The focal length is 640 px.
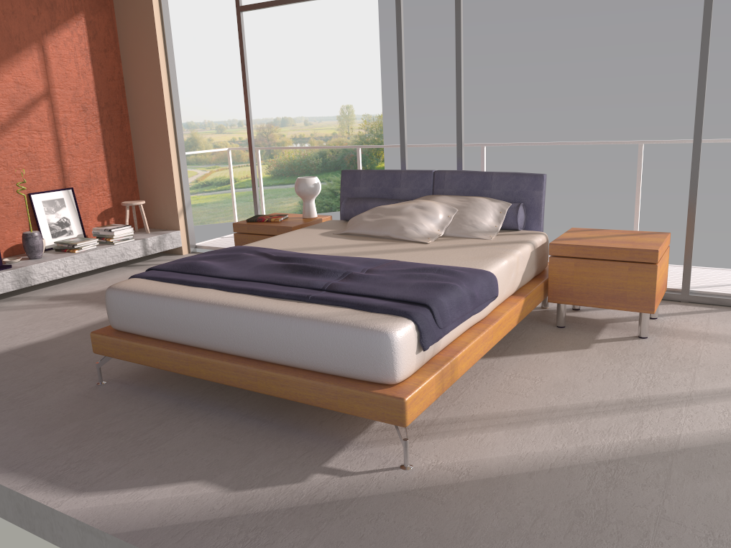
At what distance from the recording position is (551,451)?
266 cm

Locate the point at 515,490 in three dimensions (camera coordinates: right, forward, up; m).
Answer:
(0.57, 2.40, -0.82)

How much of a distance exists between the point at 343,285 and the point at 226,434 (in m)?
0.88

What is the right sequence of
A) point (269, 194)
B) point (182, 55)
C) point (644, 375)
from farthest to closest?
1. point (269, 194)
2. point (182, 55)
3. point (644, 375)

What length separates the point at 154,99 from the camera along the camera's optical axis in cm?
659

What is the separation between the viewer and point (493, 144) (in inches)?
226

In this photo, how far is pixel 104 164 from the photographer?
6.65m

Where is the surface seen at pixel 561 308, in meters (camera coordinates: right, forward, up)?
(1.26, 4.08, -0.22)

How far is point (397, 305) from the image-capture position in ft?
9.15

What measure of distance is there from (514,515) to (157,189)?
5.68m

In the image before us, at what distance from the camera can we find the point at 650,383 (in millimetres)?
3254

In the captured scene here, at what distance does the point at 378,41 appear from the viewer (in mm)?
24212

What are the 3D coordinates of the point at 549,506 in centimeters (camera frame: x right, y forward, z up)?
(66, 230, -84)

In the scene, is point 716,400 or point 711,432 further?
point 716,400

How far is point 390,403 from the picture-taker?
8.35 feet

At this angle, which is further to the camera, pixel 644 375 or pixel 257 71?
pixel 257 71

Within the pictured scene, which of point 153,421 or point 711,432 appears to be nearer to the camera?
point 711,432

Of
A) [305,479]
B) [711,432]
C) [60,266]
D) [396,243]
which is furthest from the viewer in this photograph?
[60,266]

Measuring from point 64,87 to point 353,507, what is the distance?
5509 mm

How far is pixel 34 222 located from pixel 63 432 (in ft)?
12.1

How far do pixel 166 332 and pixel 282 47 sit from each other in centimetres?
2171

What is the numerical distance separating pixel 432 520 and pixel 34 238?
189 inches

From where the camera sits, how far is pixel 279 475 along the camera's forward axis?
8.47 ft
